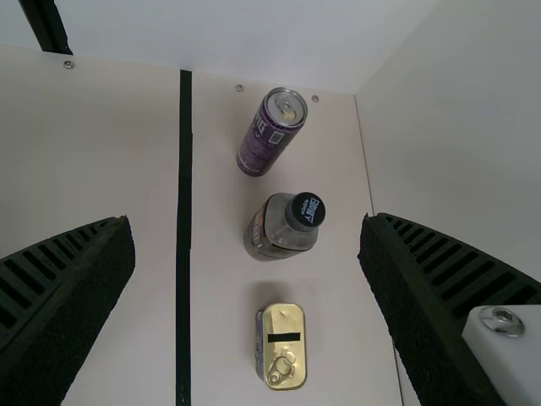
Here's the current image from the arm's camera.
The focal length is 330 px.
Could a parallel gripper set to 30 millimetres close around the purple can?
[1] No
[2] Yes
1
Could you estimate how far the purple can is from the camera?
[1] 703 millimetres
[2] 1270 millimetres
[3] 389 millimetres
3
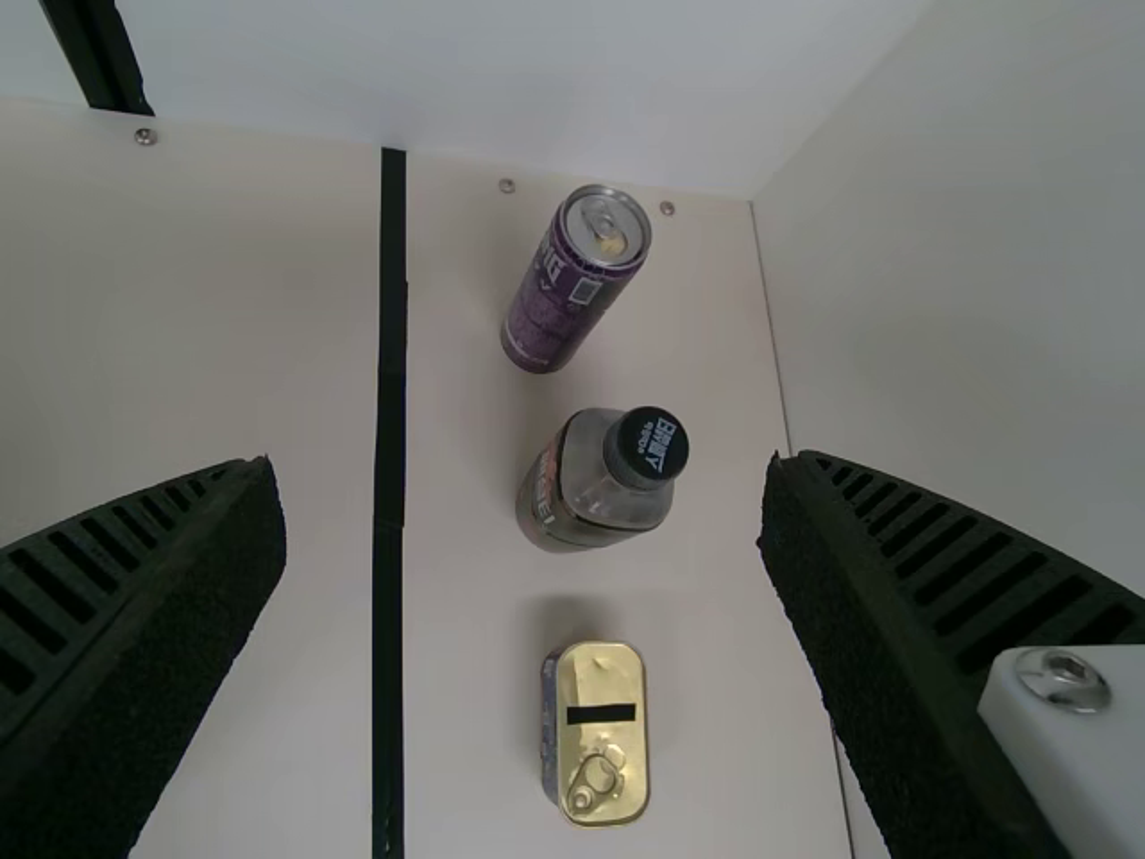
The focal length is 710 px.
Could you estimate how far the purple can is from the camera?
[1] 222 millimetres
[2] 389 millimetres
2
